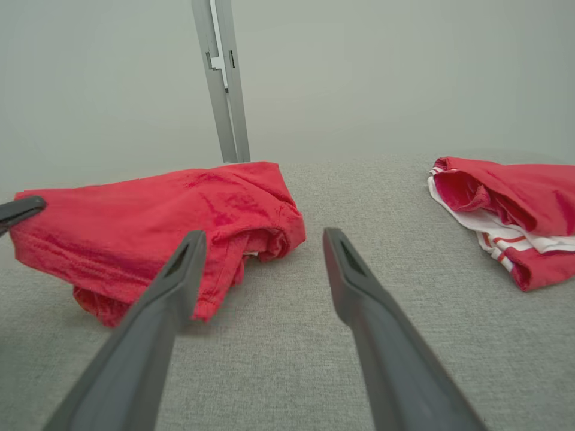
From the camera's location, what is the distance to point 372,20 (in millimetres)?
601

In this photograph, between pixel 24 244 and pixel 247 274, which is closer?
pixel 24 244

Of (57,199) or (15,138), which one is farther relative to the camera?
(15,138)

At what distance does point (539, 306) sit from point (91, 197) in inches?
12.93

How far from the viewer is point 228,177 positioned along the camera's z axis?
0.233m

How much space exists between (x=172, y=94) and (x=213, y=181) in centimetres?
57.3

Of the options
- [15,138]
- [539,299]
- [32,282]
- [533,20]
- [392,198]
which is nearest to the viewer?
[539,299]

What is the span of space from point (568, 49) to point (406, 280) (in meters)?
0.726

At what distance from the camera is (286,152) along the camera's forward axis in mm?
764

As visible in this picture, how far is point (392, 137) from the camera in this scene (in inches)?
29.03

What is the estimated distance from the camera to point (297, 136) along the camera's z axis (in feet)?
2.429

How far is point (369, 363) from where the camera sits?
0.071 m

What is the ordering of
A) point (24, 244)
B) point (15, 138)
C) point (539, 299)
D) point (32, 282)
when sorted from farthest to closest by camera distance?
point (15, 138) > point (32, 282) > point (539, 299) > point (24, 244)

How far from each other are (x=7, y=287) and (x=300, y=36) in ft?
2.119

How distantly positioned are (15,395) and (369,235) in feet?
0.972

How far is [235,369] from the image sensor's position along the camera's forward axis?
7.33 inches

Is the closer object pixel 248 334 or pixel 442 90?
pixel 248 334

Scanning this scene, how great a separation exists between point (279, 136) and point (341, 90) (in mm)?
175

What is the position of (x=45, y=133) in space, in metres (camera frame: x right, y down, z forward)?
(-0.670, -0.230, 0.742)

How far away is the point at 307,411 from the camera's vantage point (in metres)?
0.169

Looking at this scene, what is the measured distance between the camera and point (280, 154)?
76.5 cm

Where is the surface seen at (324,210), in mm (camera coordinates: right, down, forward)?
(38, -5, 319)

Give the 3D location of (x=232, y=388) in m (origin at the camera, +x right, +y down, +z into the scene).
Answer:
(-0.033, 0.106, 0.177)
